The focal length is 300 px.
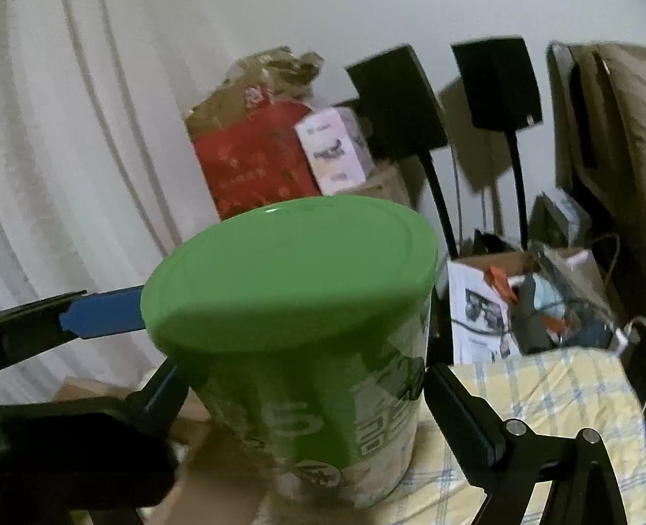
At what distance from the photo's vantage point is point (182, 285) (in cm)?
9.3

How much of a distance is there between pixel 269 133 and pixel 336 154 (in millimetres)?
134

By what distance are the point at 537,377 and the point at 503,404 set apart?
41mm

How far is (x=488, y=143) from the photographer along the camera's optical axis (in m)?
0.736

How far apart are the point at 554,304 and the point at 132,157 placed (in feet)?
2.566

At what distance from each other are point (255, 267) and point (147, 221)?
0.461m

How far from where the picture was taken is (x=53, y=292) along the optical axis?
0.997 ft

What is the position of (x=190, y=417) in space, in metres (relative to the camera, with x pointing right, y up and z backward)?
(-0.093, -0.109, -0.179)

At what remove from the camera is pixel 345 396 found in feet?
0.251

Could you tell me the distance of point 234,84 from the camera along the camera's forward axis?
518 millimetres

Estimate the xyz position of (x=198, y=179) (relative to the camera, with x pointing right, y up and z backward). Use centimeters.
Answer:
(-26.8, 18.3, -60.0)

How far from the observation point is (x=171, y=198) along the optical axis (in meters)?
0.558

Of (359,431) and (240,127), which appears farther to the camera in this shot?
(240,127)

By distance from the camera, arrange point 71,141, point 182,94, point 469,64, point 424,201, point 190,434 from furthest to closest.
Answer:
point 424,201
point 182,94
point 469,64
point 71,141
point 190,434

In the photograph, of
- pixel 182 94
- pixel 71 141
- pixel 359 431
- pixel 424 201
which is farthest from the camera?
pixel 424 201

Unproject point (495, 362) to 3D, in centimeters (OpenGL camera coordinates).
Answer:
(15.9, -8.9, -23.3)

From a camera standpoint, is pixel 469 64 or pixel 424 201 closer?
pixel 469 64

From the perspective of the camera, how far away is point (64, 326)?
0.299ft

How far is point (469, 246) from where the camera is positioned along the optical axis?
864 mm

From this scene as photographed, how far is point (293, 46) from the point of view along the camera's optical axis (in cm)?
72.9

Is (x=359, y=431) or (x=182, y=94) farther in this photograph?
(x=182, y=94)

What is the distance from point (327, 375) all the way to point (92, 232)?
1.611 ft

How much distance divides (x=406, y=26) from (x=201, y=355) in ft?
2.988
